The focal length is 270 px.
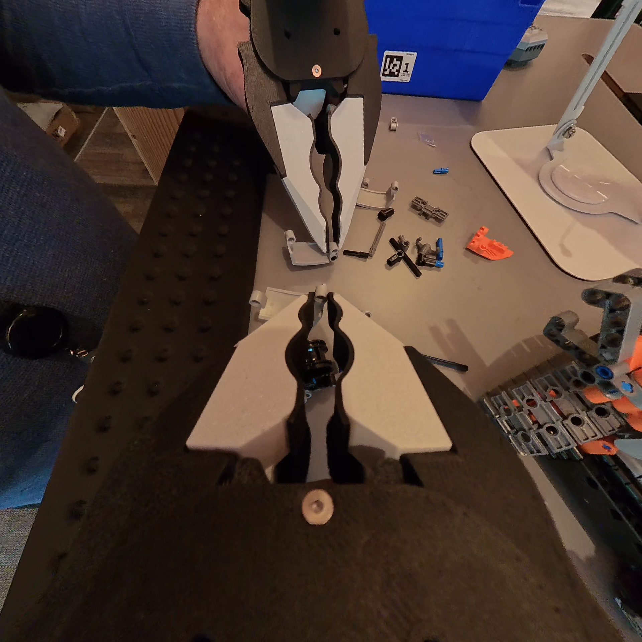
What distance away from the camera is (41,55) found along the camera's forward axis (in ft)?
0.76

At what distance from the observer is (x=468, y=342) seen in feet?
0.72

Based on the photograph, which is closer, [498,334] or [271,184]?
[498,334]

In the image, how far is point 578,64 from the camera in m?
0.44

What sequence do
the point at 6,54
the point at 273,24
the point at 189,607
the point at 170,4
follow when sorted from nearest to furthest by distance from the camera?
1. the point at 189,607
2. the point at 273,24
3. the point at 170,4
4. the point at 6,54

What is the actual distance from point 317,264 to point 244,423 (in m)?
0.19

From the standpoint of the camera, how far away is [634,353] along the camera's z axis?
10.6 cm

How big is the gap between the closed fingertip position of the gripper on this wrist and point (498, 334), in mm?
164

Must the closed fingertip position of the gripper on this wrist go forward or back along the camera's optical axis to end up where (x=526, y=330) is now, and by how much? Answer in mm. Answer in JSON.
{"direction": "forward", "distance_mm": 73}

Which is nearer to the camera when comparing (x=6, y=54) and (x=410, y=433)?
(x=410, y=433)

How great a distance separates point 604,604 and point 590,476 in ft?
0.24

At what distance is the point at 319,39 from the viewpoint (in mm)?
161

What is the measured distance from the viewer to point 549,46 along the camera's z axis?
1.512 ft

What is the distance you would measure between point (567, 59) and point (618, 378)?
0.63 m

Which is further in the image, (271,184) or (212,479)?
(271,184)

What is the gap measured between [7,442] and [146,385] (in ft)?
0.34

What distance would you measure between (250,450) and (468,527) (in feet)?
0.15

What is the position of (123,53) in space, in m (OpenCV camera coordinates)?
(-0.164, -0.223, 0.224)

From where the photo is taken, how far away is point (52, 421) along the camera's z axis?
0.653 feet

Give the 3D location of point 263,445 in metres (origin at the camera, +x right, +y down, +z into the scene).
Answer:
(-0.014, 0.030, 0.066)

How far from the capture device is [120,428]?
16.0cm

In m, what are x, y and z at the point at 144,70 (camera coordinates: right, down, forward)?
(-0.153, -0.218, 0.234)

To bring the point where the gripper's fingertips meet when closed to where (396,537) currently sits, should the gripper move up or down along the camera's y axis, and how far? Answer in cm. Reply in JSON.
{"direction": "down", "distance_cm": 5.2}

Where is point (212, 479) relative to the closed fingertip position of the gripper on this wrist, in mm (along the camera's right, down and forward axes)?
(-23, 48, -95)

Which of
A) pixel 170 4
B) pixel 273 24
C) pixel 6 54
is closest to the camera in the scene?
pixel 273 24

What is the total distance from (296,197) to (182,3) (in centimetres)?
16.7

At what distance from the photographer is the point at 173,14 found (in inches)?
7.98
